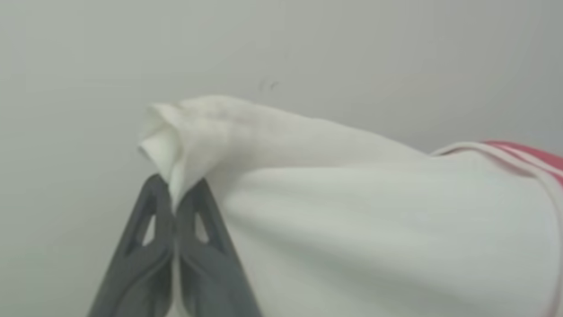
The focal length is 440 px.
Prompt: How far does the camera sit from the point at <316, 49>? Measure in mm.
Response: Depth: 444 mm.

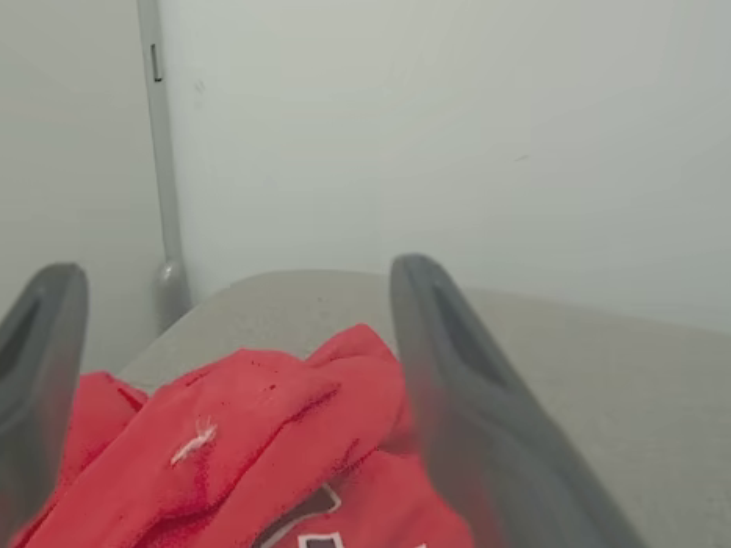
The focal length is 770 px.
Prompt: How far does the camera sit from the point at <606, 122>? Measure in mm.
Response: Depth: 614 mm.

